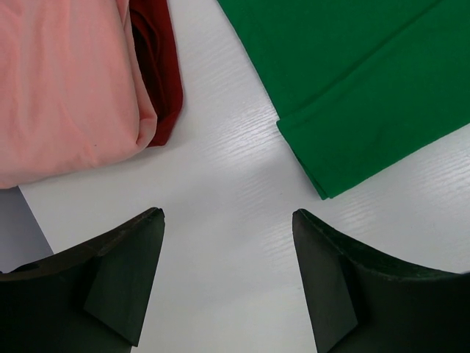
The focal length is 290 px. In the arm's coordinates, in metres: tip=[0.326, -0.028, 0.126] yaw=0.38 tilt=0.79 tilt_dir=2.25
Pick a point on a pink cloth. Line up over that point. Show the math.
Pink cloth: pixel (77, 109)
Spot straight below the gripper: (266, 181)
Error right in the image ≈ -0.143 m
Error up in the image ≈ 0.062 m
Image right, in the arm's axes = (cos(yaw), sin(yaw)) = (cos(0.38), sin(0.38)) = (0.929, 0.371)
Image up, in the arm's axes = (-sin(yaw), cos(yaw)) = (-0.371, 0.929)
Move = error right × image right + error up × image up = -0.143 × (0.929, 0.371) + 0.062 × (-0.371, 0.929) = (-0.156, 0.005) m
Target = tip + move = (0.326, -0.028) + (-0.156, 0.005) = (0.170, -0.023) m
Length of the move = √((-0.156)² + 0.005²) = 0.156 m
Lined up before moving (within 0.02 m)? 0.156 ≥ 0.02, so no
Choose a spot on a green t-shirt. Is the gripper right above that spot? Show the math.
Green t-shirt: pixel (366, 77)
Spot straight below the gripper: (266, 181)
Error right in the image ≈ 0.077 m
Error up in the image ≈ 0.083 m
Image right, in the arm's axes = (cos(yaw), sin(yaw)) = (cos(0.38), sin(0.38)) = (0.929, 0.371)
Image up, in the arm's axes = (-sin(yaw), cos(yaw)) = (-0.371, 0.929)
Move = error right × image right + error up × image up = 0.077 × (0.929, 0.371) + 0.083 × (-0.371, 0.929) = (0.041, 0.106) m
Target = tip + move = (0.326, -0.028) + (0.041, 0.106) = (0.367, 0.078) m
Length of the move = √(0.041² + 0.106²) = 0.114 m
Lined up (within 0.02 m)? 0.114 ≥ 0.02, so no
